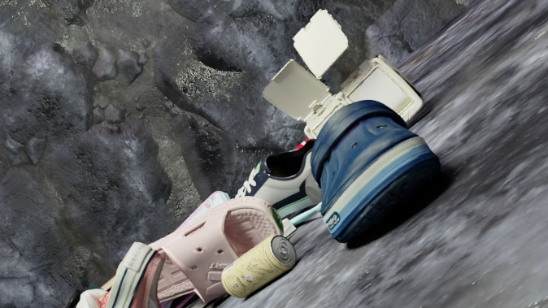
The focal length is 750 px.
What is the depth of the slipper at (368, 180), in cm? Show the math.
Edges: (325, 224), (428, 144)
Actual span parallel to the image plane ≈ 11.5 cm
Span in the image = √((428 − 325)² + (224 − 144)²) = 130 px
Distance = focal length × actual span / span in the image = 750 × 11.5 / 130 = 66.3 cm
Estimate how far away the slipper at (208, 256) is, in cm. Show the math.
Edges: (158, 296), (279, 217)
Actual span parallel to the image plane ≈ 17.2 cm
Span in the image = √((279 − 158)² + (296 − 217)²) = 145 px
Distance = focal length × actual span / span in the image = 750 × 17.2 / 145 = 89.0 cm
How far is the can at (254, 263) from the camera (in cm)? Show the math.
Edges: (225, 290), (293, 245)
Actual span parallel to the image plane ≈ 8.3 cm
Span in the image = √((293 − 225)² + (290 − 245)²) = 82 px
Distance = focal length × actual span / span in the image = 750 × 8.3 / 82 = 75.9 cm
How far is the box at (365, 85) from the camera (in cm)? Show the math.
Edges: (301, 28), (408, 122)
Actual span parallel to the image plane ≈ 18.9 cm
Span in the image = √((408 − 301)² + (122 − 28)²) = 142 px
Distance = focal length × actual span / span in the image = 750 × 18.9 / 142 = 99.8 cm
